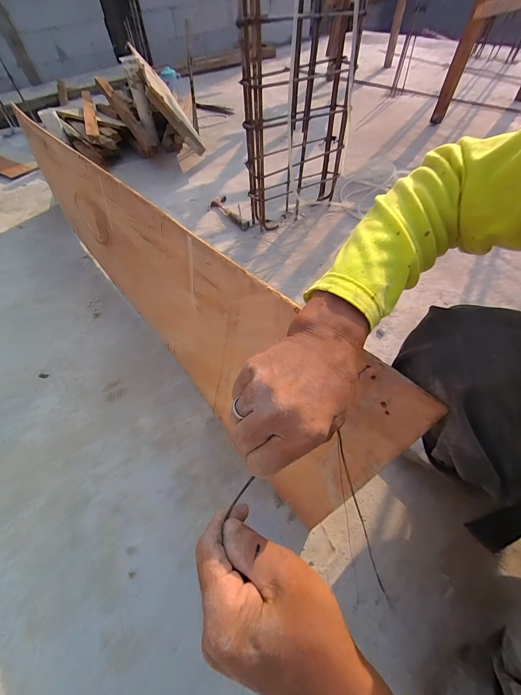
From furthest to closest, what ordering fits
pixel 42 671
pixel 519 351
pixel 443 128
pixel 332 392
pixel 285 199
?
pixel 443 128 > pixel 285 199 > pixel 42 671 > pixel 519 351 > pixel 332 392

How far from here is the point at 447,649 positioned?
0.421 metres

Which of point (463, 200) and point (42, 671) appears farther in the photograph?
point (42, 671)

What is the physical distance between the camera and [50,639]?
412 millimetres

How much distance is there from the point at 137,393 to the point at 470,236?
0.683 metres

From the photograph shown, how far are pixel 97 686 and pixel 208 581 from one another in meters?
0.455

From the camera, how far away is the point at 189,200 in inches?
48.49

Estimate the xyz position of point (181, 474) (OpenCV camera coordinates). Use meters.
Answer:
(-0.167, 0.262, 0.552)

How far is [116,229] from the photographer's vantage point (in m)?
0.640

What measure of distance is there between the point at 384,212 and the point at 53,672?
74.4cm

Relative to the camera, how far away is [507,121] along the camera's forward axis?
4.648 ft

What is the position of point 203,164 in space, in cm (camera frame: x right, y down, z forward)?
(-32.8, -102.5, 147.1)

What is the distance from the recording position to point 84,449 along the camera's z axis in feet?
1.944

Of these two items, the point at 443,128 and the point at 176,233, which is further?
the point at 443,128

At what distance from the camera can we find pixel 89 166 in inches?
23.88

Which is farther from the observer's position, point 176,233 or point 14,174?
point 14,174

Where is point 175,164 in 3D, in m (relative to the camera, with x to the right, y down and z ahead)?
(-0.498, -1.058, 1.512)

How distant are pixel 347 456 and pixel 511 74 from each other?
277.0 centimetres

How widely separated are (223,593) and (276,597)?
0.102ft

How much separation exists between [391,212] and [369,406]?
0.633 feet

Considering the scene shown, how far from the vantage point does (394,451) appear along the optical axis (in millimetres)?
298

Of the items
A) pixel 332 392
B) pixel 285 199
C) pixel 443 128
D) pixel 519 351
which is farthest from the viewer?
pixel 443 128

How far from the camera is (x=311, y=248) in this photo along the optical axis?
0.964m
